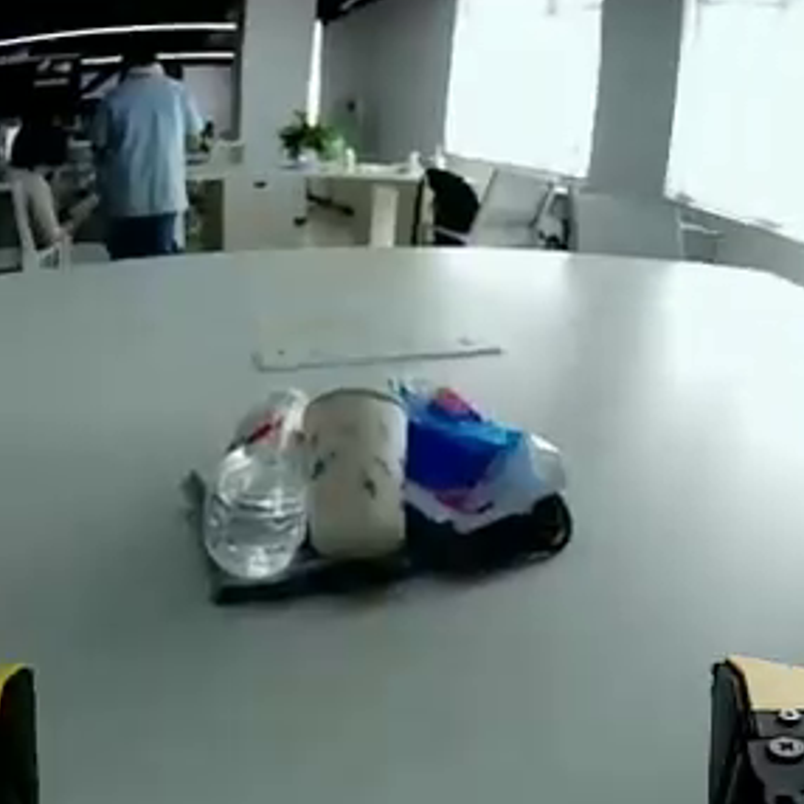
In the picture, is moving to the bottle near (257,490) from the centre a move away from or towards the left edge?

towards

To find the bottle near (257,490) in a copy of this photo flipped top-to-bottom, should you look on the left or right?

left

